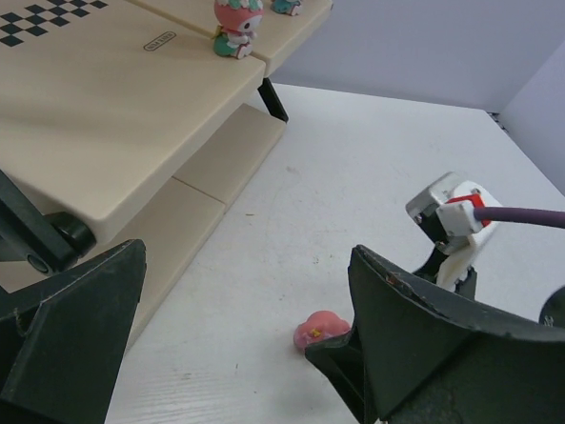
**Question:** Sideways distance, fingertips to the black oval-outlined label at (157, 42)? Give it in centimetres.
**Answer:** About 8.6 centimetres to the left.

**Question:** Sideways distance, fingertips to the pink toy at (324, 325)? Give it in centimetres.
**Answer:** About 7.2 centimetres to the right.

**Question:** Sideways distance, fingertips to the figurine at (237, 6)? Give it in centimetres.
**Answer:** About 1.5 centimetres to the left.

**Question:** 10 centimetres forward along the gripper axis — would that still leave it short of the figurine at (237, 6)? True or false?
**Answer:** true

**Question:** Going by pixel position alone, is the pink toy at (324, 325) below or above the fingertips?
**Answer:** In the frame, the pink toy at (324, 325) is below the fingertips.

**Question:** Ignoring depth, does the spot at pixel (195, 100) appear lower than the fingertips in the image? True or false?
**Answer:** False.

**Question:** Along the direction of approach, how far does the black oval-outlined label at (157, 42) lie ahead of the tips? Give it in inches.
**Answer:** Around 9.2 inches to go.

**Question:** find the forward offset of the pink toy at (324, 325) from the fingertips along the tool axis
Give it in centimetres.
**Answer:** About 7.0 centimetres, forward only.

